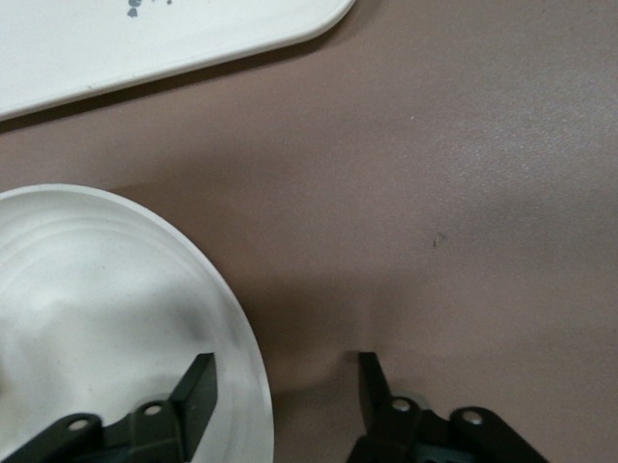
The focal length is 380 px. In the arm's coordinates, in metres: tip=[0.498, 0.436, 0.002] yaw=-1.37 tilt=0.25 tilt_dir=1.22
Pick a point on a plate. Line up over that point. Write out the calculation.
Plate: at (97, 309)
Where the gripper would land: (286, 368)
Offset right in the image ≈ -0.088 m
Offset up in the image ≈ 0.026 m
Image right, in the arm's axes = (cos(yaw), sin(yaw)) = (cos(-1.37), sin(-1.37)) = (0.199, -0.980)
Image up, in the arm's axes = (-sin(yaw), cos(yaw)) = (0.980, 0.199)
Move = offset right * image right + offset up * image up = -0.088 * (0.199, -0.980) + 0.026 * (0.980, 0.199) = (0.008, 0.091) m
Goal = tip + move = (0.498, 0.436) + (0.008, 0.091) = (0.506, 0.527) m
Length of the move = sqrt(0.008^2 + 0.091^2) = 0.091 m
Lined up already (within 0.02 m)? 0.091 >= 0.02, so no
